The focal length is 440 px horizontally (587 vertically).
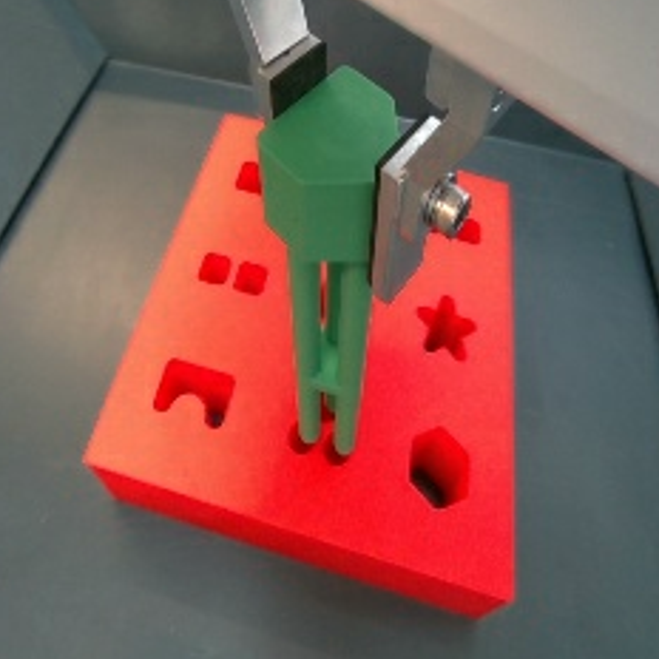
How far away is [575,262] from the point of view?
38.3cm

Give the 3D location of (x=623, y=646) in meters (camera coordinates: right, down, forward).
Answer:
(0.171, 0.138, 0.263)

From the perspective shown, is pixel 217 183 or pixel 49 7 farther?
pixel 49 7

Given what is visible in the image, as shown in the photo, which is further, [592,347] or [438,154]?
[592,347]

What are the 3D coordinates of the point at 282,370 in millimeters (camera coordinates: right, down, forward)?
(-28, 18, 263)

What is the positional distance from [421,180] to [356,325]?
0.068 meters

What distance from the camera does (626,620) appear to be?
10.58 inches

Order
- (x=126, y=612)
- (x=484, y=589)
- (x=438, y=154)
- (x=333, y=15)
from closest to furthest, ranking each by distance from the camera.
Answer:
(x=438, y=154), (x=484, y=589), (x=126, y=612), (x=333, y=15)

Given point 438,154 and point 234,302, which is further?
point 234,302

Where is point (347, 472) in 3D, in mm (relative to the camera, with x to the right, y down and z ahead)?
(10, 58, 241)

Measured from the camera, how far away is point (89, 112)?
1.365 feet

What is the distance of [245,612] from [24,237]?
0.283m

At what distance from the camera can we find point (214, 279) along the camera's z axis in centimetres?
30.6

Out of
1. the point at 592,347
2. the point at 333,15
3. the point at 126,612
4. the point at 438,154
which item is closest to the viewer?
the point at 438,154

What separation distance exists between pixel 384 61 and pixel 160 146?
0.711ft

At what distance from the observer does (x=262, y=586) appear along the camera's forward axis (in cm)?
25.9

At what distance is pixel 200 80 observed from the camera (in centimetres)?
44.7

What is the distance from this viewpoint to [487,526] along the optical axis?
235 millimetres

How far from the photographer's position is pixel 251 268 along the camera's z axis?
0.297 m

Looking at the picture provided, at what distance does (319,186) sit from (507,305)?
21.3 cm

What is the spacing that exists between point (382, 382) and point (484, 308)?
8.3cm

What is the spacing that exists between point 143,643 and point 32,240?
253 millimetres

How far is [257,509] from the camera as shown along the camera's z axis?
229 mm
